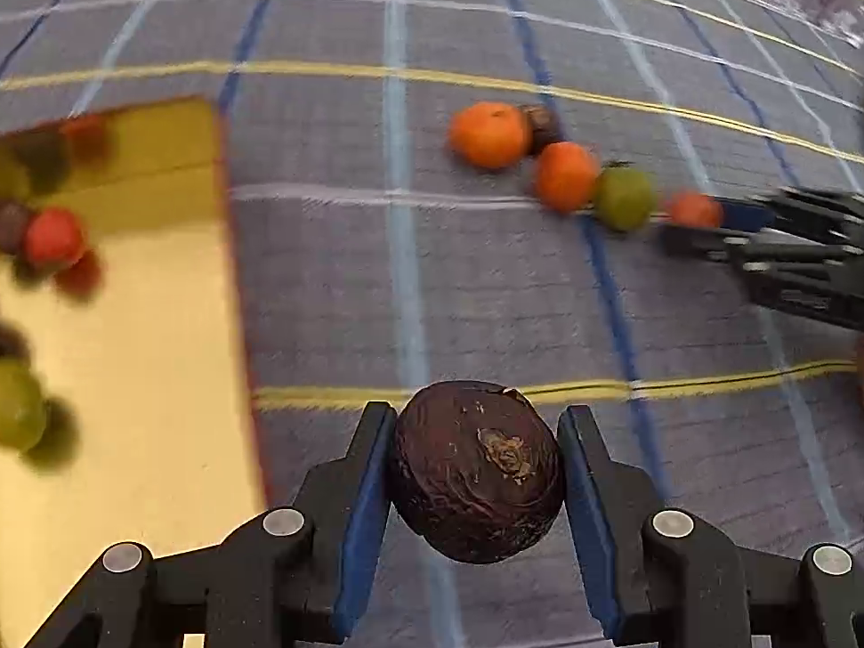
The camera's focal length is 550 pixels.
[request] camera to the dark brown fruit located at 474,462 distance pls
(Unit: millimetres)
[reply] 99 mm or so.
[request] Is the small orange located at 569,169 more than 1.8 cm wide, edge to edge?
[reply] yes
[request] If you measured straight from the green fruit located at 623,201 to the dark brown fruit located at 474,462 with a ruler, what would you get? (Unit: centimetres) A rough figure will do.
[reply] Around 21 cm.
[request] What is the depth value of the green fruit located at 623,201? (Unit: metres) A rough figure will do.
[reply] 0.28 m or so.
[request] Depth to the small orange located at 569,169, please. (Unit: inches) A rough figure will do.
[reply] 11 in.
